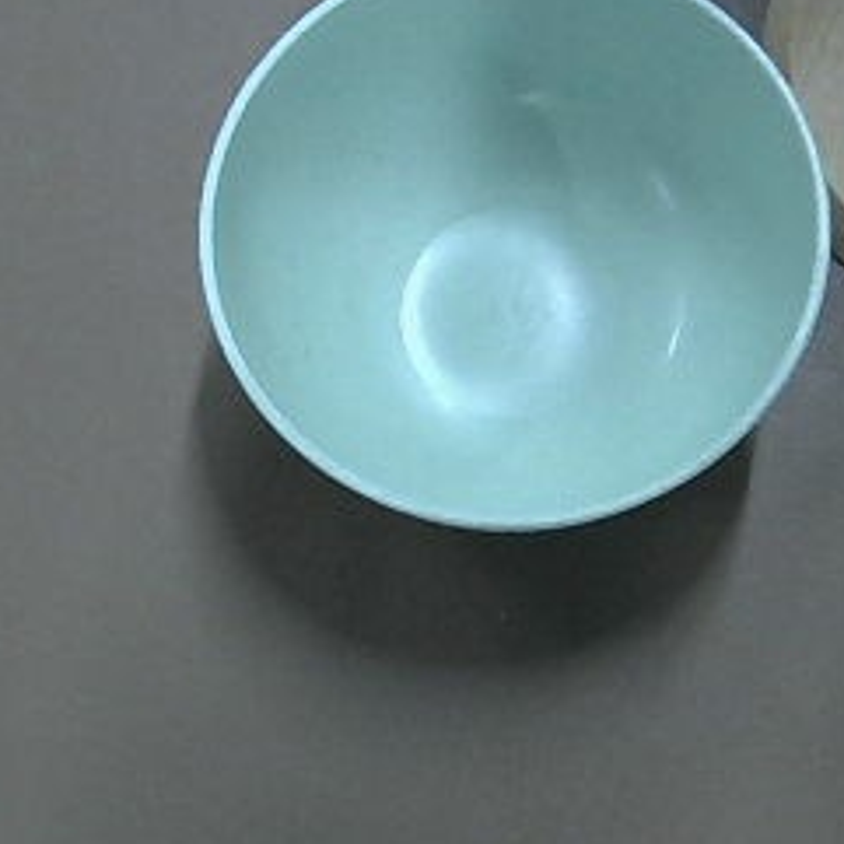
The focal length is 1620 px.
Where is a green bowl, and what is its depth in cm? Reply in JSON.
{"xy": [513, 211], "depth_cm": 39.3}
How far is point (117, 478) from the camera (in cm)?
39.6
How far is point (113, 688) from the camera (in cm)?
38.5
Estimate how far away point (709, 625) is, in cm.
37.9
